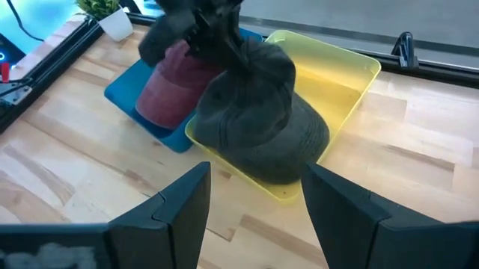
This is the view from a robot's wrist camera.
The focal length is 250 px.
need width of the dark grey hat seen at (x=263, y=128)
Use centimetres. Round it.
That'd be about 17 centimetres.
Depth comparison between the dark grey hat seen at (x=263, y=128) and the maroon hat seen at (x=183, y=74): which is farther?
The maroon hat.
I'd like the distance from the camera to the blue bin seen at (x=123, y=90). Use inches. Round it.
18 inches, roughly.
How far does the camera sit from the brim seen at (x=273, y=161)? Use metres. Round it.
About 0.32 metres from the camera.
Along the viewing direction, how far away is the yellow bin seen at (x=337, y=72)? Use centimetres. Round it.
Maybe 42 centimetres.
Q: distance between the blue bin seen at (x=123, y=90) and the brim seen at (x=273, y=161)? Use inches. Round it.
I get 13 inches.
